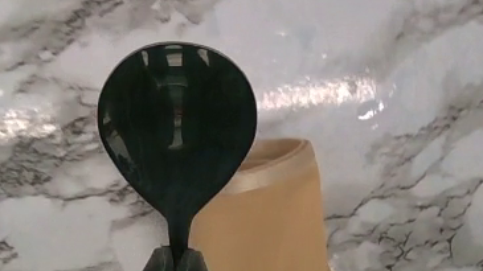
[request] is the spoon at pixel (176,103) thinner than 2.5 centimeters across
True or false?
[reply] False
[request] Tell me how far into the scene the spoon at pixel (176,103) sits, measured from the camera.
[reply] 5.1 inches
